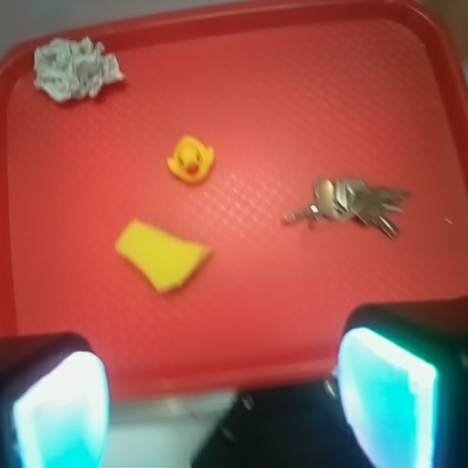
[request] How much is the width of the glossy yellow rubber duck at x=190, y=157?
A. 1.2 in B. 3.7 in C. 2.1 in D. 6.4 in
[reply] A
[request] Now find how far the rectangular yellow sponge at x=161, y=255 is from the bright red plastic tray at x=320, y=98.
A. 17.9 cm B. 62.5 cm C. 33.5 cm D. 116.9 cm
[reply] A
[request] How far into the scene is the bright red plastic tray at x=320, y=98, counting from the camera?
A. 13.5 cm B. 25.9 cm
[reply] B
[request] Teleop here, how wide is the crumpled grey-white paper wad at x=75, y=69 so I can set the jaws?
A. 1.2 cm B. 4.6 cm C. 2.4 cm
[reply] B
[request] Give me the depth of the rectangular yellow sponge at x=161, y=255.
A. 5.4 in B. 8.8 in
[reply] B
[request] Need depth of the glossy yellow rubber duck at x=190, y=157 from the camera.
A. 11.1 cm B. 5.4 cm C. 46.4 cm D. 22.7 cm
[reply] D
